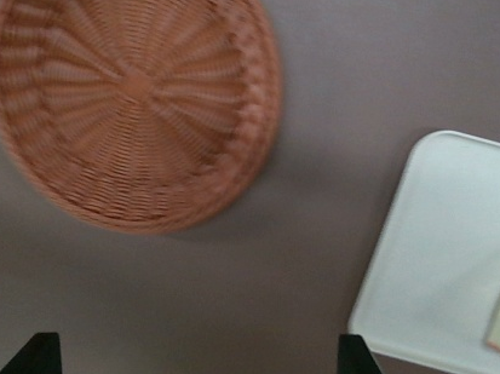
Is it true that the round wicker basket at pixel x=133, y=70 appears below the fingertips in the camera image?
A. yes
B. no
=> B
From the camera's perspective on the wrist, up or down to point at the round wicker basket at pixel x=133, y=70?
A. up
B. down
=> A
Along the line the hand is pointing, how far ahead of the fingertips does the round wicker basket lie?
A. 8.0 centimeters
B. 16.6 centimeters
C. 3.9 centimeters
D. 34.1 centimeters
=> D
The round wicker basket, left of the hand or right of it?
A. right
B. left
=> B
